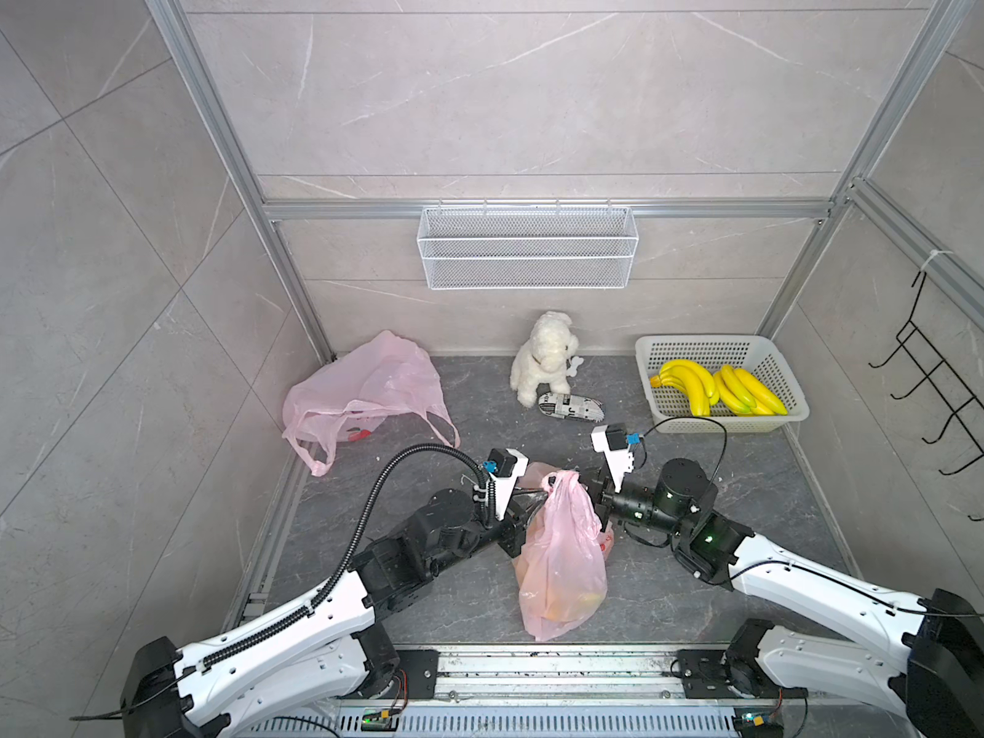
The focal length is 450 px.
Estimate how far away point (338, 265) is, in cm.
106.5
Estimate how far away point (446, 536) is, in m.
0.528
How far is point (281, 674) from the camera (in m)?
0.544
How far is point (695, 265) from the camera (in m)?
1.068
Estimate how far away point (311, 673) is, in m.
0.570
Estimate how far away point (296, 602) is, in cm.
48.9
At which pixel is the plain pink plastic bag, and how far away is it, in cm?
(346, 395), 102.5 cm
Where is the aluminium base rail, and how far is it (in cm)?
(420, 687), 74.0 cm
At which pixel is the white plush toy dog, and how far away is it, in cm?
(543, 358), 99.4 cm
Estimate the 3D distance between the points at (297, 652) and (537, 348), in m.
0.700
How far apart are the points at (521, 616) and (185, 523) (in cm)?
58.3
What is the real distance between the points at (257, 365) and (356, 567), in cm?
62.8
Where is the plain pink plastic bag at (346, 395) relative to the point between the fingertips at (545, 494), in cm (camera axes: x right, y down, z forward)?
-43.6, -15.2, 32.9
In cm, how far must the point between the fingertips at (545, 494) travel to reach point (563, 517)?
5.0
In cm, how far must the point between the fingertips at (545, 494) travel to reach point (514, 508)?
9.2
